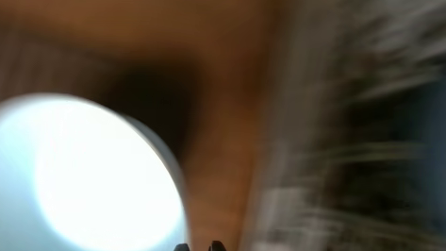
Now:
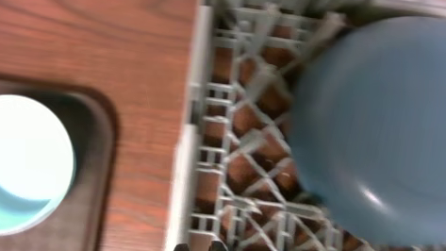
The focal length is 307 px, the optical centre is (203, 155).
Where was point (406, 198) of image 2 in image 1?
out of view
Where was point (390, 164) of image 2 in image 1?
out of view
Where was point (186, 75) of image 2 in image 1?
[265, 68]
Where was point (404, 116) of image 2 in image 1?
out of view
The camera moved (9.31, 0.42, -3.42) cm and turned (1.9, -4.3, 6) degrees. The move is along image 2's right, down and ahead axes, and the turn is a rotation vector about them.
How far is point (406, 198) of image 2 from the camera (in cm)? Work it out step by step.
Match in image 1: out of view, so can't triangulate
Depth by eye ≈ 22.2 cm
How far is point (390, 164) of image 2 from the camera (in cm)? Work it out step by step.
Match in image 1: out of view, so can't triangulate
Depth by eye ≈ 22.1 cm
